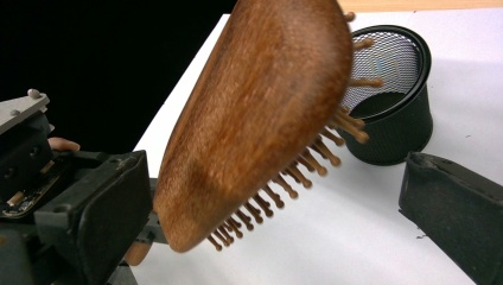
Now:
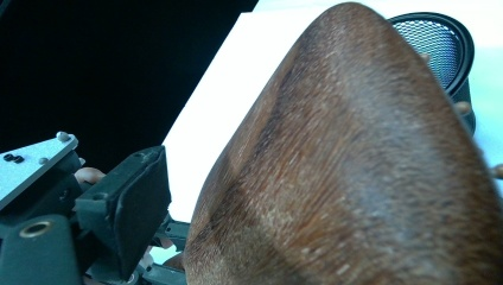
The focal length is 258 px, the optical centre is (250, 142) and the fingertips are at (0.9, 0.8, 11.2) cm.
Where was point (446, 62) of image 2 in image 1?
[409, 70]
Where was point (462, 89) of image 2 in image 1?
[421, 93]
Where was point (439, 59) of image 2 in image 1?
[403, 67]
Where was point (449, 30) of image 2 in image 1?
[411, 42]
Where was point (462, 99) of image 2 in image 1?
[422, 101]
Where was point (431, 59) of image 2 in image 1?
[397, 67]
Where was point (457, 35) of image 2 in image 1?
[418, 47]
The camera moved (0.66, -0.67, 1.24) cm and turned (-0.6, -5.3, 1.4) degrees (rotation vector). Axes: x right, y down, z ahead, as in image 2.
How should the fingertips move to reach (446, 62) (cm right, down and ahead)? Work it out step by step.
In image 1: (409, 70)
Lens distortion: small
Without the rotation = (409, 70) rotated by (0.6, 5.3, -1.4) degrees = (443, 58)
Shift in y = 58 - 62 = -4 px, too small to triangulate
Depth by eye ≈ 16.7 cm
Right of the camera ≈ 12.8 cm
Down from the camera ≈ -5.3 cm
Offset = (right, down, depth) - fingertips = (12.8, -5.3, 16.7) - (0.9, 0.8, 11.2) = (11.9, -6.1, 5.5) cm
Would the fingertips close on that exact spot? no
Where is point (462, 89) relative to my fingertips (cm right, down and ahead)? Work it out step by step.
In image 1: (421, 93)
Lens distortion: small
Without the rotation = (421, 93) rotated by (0.6, 5.3, -1.4) degrees = (457, 82)
Shift in y = 82 - 89 = -7 px, too small to triangulate
Depth by eye ≈ 15.5 cm
Right of the camera = (x - centre x) · depth / focal length = (462 - 250) · 15.5 / 258 = 12.7 cm
Down from the camera = (y - centre y) · depth / focal length = (89 - 142) · 15.5 / 258 = -3.2 cm
Offset = (right, down, depth) - fingertips = (12.7, -3.2, 15.5) - (0.9, 0.8, 11.2) = (11.8, -4.0, 4.3) cm
Would the fingertips close on that exact spot? no
